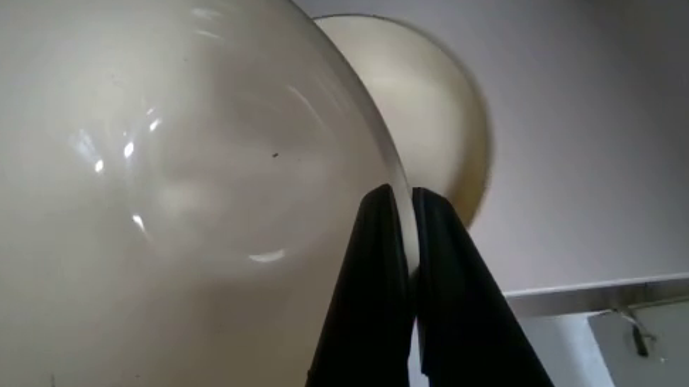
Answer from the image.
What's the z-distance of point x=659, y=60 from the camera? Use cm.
about 21.2 centimetres

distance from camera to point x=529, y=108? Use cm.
about 22.3 centimetres

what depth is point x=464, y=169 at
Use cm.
about 22.2 centimetres

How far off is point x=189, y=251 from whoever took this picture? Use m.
about 0.196 metres

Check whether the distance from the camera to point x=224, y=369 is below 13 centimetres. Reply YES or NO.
NO

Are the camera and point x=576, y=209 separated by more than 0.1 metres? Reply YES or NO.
YES

